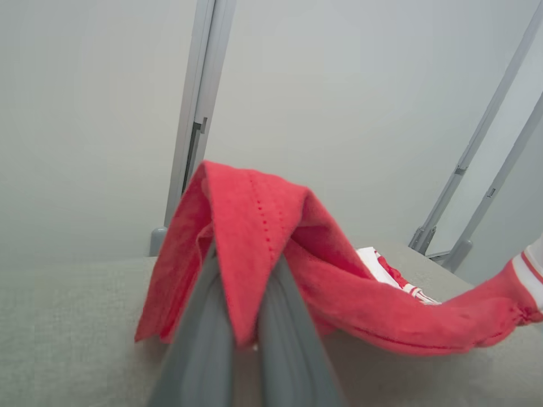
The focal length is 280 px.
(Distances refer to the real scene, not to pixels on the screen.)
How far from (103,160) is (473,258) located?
1.364 metres

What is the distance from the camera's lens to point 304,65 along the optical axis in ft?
1.980

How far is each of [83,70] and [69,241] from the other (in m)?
0.335

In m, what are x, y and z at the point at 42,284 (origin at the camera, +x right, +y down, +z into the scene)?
(-0.219, 0.078, 0.245)

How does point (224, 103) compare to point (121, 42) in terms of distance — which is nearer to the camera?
point (121, 42)

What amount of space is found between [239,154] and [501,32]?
0.926 metres

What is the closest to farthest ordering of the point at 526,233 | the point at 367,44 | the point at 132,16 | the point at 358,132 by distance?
the point at 132,16 < the point at 367,44 < the point at 358,132 < the point at 526,233

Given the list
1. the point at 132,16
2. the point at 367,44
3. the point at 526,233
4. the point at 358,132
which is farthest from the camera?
the point at 526,233

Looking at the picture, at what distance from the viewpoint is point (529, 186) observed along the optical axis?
1.026 m

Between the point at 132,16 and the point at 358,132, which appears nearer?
the point at 132,16

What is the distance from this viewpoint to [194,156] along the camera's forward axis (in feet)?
1.922

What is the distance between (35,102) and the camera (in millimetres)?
401

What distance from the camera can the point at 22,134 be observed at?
0.411 metres

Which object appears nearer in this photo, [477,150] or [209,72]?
[209,72]

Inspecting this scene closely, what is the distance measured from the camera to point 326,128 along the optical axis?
0.719 m

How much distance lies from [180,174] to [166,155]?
2.15 inches

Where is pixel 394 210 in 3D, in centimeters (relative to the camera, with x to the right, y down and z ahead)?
(45.3, 2.4, 105.5)

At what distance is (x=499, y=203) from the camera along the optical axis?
1103 mm

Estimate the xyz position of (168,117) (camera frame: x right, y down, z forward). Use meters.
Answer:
(-0.199, -0.166, 0.518)

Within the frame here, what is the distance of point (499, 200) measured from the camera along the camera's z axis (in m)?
1.103

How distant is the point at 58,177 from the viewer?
1.537 feet

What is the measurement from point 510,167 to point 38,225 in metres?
1.471

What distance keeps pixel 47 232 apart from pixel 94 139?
8.35 inches
